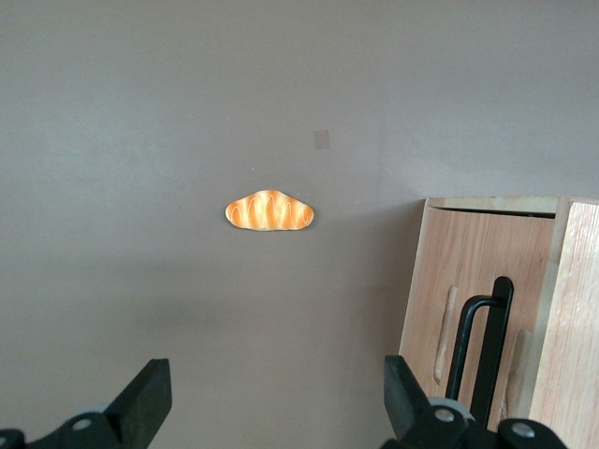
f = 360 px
Q1. If I'm looking through this camera, how far away is the point at (339, 33) (cm)? Just the number.
A1. 56.1

Q2. Is it the case that the point at (436, 311) is closer to the camera than the slim black bar handle at (492, 346)? Yes or no?
A2. no

Q3. What's the camera depth reading for the small striped bread roll at (270, 211) (cm)? Just the number.
A3. 55.0

Q4. Estimate the camera's range to the point at (445, 112). (in cm) Just the number.
A4. 57.1

Q5. ok so the point at (227, 322) and the point at (551, 264), which one is further away from the camera in this shot
A5. point at (227, 322)

Q6. Has the point at (329, 205) got more than 100 cm of space between it and the camera? Yes or no?
A6. no

Q7. Can you tell how far the point at (75, 350) is from the camera (cm)? Just the number.
A7. 60.4

